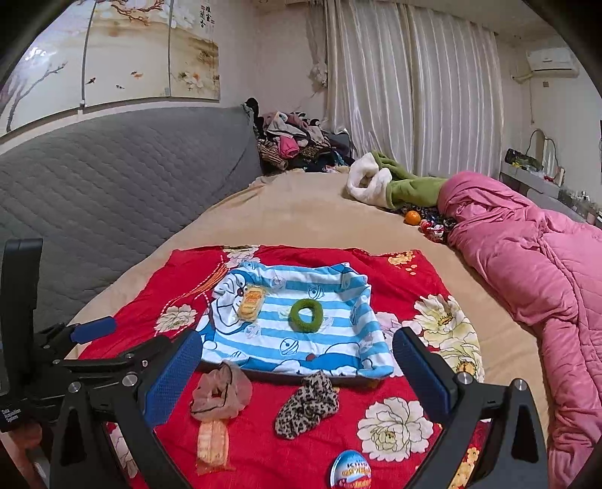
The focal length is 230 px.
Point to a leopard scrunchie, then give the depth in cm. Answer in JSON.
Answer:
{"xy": [306, 404], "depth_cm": 26.8}

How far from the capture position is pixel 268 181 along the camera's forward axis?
1.548m

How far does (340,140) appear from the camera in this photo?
2116mm

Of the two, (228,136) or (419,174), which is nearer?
(228,136)

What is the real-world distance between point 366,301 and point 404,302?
11.2 cm

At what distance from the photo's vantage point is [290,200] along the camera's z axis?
1081 mm

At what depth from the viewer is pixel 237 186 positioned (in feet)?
4.555

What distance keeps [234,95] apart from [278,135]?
1.912 ft

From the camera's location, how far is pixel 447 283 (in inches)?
20.42

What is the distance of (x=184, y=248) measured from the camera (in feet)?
2.465

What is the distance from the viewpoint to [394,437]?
23.2 centimetres

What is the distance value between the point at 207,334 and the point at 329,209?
741mm

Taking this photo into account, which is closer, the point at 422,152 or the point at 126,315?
the point at 126,315

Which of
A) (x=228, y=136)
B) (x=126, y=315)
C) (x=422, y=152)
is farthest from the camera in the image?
(x=422, y=152)

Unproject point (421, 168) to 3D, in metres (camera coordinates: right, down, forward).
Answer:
(1.384, -1.061, 2.179)

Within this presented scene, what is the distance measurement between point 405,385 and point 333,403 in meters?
0.122

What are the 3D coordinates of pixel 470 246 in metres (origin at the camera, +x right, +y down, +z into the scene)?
(0.509, -0.048, 0.545)

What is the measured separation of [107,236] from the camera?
589 mm
